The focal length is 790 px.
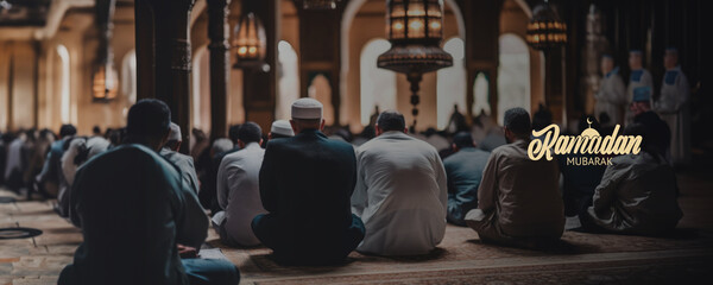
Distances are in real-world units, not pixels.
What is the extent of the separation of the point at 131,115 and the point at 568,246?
11.3 ft

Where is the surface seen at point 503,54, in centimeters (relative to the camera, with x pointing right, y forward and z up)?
(364, 1958, 220)

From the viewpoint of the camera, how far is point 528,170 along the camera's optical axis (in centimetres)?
516

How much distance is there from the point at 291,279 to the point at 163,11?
100 inches

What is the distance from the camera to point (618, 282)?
4.26 metres

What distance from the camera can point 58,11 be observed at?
16.9 meters

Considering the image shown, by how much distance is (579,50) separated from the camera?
1467 cm

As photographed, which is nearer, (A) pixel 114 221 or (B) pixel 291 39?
(A) pixel 114 221

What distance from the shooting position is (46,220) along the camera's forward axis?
27.1ft

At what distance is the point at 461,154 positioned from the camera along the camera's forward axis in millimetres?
6871

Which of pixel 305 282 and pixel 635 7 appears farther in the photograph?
pixel 635 7

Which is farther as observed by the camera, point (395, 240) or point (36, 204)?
point (36, 204)

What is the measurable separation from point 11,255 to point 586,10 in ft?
38.0

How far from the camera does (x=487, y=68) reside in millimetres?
15188

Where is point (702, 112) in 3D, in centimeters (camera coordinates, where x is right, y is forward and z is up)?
(519, 1182, 45)

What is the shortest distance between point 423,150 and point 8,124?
51.4 feet

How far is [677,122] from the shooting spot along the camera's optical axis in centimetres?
1059

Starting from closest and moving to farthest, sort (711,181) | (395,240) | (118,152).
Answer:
(118,152), (395,240), (711,181)

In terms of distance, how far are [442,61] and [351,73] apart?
38.3ft

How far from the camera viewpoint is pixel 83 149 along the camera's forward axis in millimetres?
7781

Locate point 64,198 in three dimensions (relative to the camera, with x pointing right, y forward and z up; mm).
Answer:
(-2894, 7832, -560)

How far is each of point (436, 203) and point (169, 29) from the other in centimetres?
242

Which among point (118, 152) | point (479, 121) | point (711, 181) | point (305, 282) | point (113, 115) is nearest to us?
point (118, 152)
